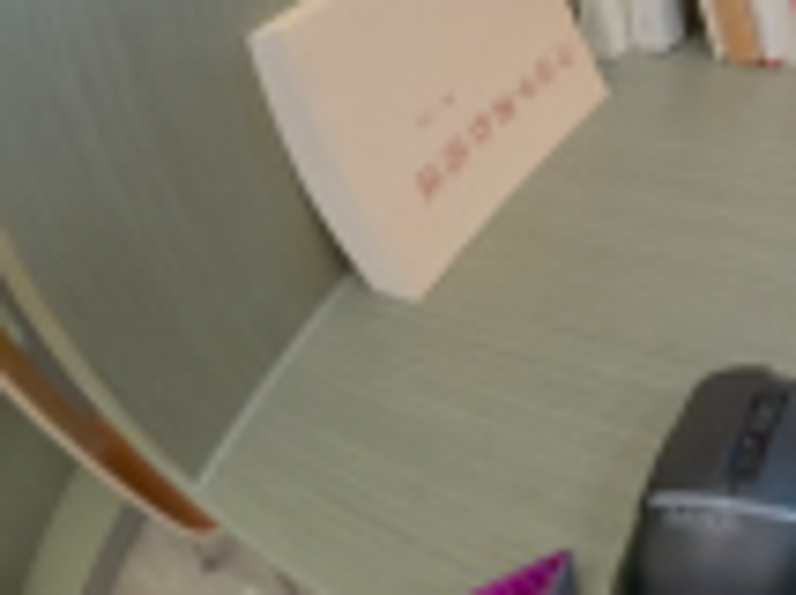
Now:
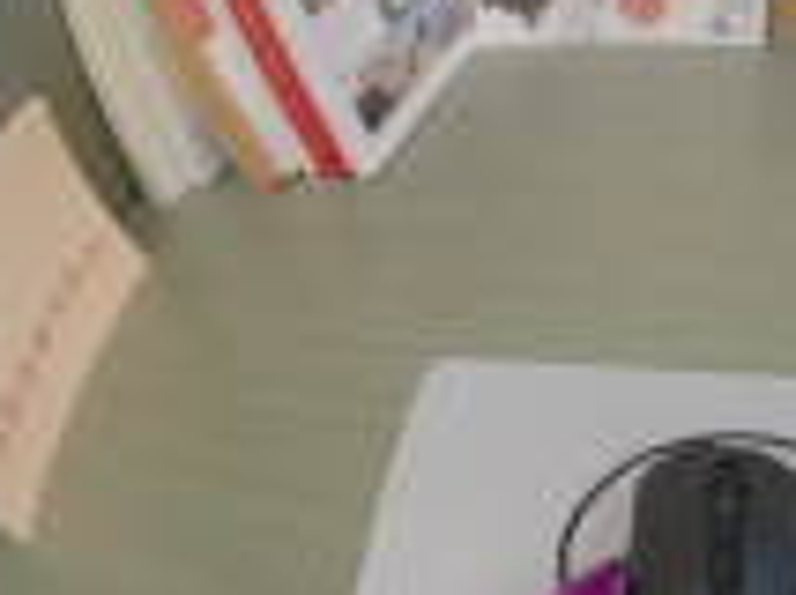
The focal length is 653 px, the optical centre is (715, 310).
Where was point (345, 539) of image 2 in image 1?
out of view
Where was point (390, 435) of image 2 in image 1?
out of view
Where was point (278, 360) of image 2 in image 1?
out of view
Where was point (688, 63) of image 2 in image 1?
out of view
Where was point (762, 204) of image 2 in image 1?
out of view
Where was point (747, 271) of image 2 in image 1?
out of view
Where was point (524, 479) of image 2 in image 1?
out of view
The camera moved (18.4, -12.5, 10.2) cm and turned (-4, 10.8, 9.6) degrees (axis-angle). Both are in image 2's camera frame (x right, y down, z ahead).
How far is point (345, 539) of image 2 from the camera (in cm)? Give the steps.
Same point in image 1: out of view, so can't triangulate
Depth: about 20.0 cm
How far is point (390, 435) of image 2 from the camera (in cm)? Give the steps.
Same point in image 1: out of view, so can't triangulate
Depth: about 22.9 cm
